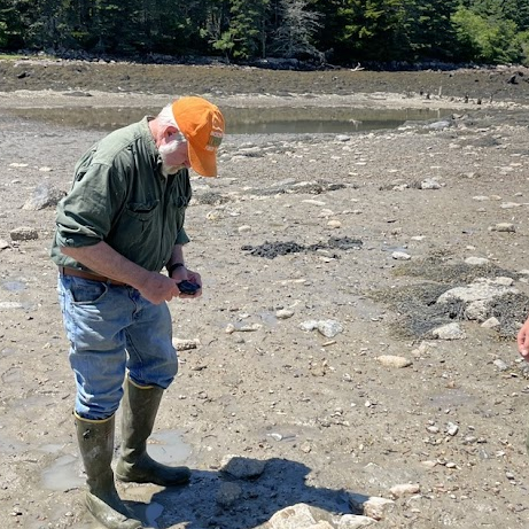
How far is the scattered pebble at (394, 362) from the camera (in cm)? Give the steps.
Edges: (376, 360), (412, 363)
Actual size ≈ 25.6 cm
Size in the image = √((412 − 376)² + (363 − 360)²) = 36 px
Focal length ≈ 790 px
Distance = focal length × actual size ÷ size in the image = 790 × 25.6 ÷ 36 = 561.8 cm
